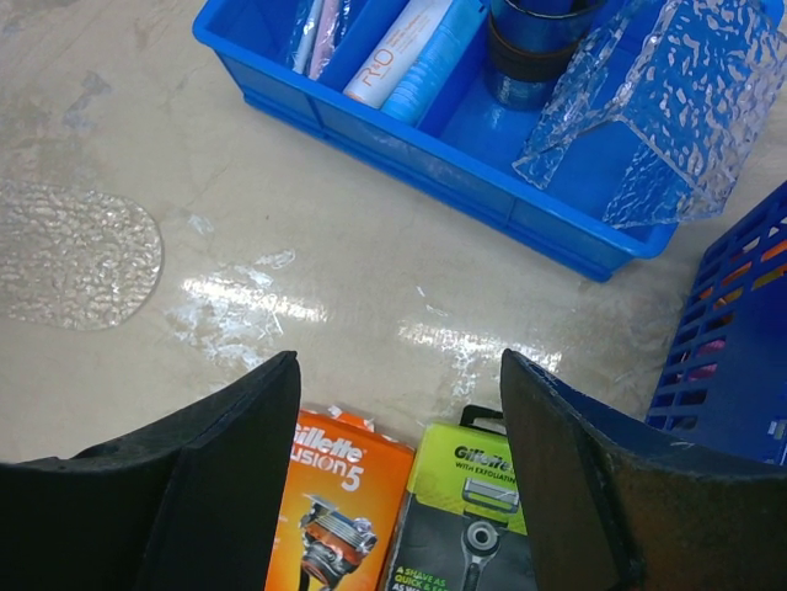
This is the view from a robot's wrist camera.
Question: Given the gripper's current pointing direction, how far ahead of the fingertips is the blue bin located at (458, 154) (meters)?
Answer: 0.179 m

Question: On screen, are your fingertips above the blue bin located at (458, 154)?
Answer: no

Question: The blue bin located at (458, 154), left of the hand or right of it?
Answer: right

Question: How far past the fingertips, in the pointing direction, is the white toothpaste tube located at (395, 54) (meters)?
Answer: 0.309 m

